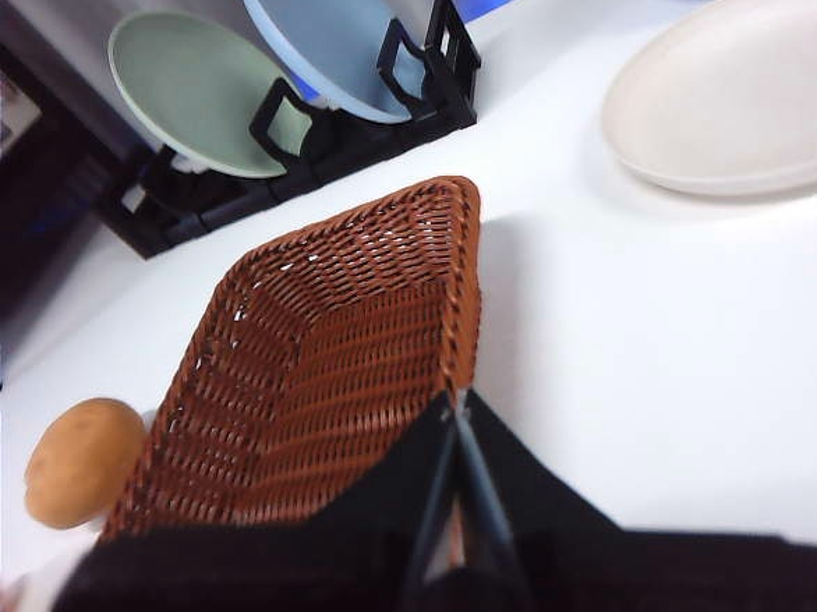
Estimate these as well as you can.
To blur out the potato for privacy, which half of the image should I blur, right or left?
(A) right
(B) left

(B) left

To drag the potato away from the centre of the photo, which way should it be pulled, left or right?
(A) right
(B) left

(B) left

